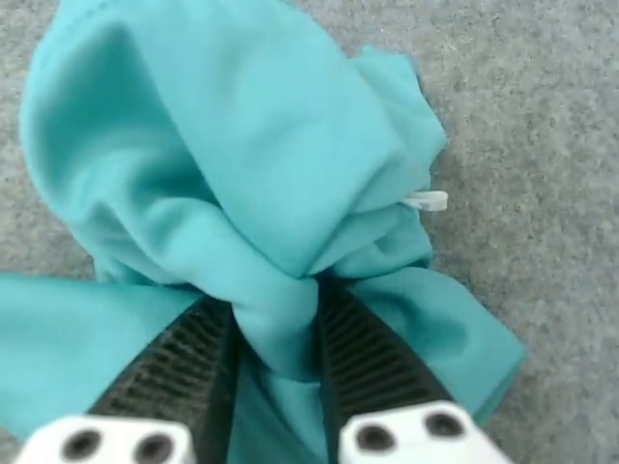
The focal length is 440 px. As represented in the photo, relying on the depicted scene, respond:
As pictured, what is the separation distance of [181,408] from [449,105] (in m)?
0.15

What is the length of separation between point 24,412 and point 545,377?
0.513 ft

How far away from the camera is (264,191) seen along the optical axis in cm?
10.9

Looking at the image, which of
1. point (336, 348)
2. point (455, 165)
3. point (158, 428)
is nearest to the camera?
point (158, 428)

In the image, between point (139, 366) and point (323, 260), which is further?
point (323, 260)

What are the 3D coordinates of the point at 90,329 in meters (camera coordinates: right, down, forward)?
(-0.059, 0.029, 0.122)

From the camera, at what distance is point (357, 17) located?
186mm

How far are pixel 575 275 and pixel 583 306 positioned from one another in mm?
11

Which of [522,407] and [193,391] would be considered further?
[522,407]

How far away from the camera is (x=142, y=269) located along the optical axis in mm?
125

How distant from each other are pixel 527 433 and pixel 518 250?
6.0 centimetres

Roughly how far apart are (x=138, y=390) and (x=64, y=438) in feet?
0.05

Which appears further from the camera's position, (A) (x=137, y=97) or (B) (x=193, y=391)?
(A) (x=137, y=97)

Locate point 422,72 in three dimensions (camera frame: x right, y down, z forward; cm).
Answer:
(4.8, -6.2, 17.8)

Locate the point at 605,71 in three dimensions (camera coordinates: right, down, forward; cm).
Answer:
(12.5, -6.4, 18.1)

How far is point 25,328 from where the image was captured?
12.2cm

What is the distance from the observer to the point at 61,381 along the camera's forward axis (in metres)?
0.12

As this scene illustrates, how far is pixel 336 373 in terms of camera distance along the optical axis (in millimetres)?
94

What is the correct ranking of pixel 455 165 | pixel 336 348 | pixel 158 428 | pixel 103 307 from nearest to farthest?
pixel 158 428, pixel 336 348, pixel 103 307, pixel 455 165

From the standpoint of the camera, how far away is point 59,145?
113mm

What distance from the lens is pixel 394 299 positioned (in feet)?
0.42

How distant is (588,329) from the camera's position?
0.489ft

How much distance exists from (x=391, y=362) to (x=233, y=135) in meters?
0.07
